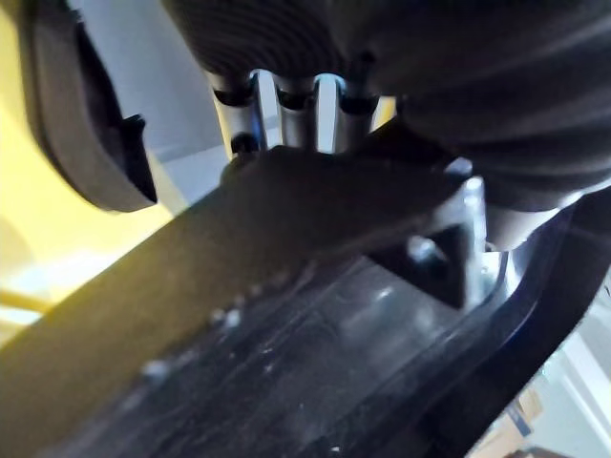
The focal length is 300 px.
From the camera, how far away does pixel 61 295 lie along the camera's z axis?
0.566 ft

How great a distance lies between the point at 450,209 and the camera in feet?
0.219

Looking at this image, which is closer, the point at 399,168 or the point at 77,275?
the point at 399,168

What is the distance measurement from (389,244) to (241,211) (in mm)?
39

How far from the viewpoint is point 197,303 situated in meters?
0.069

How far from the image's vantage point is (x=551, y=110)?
0.188 ft

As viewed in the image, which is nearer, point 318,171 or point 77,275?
point 318,171

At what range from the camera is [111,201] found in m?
0.246

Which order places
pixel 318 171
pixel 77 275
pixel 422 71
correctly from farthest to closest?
1. pixel 77 275
2. pixel 318 171
3. pixel 422 71

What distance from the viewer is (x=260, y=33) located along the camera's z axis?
0.246 ft

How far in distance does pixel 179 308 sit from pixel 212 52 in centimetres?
7.2

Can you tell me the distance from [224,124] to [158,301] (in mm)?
80

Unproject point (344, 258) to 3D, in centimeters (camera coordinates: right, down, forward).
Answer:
(0.7, 0.3, 6.7)

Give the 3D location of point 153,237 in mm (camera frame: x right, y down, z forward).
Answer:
(-48, -3, 91)

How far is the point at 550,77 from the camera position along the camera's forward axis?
0.054m

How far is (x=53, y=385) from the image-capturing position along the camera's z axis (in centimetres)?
7.0

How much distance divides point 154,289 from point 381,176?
0.064 meters

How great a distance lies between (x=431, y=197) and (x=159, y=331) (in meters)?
0.068

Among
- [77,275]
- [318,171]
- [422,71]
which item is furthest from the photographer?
[77,275]

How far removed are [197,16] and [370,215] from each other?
65mm

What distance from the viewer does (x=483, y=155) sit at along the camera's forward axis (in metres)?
0.075

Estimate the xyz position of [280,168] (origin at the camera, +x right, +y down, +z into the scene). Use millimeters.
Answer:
(-9, -23, 87)
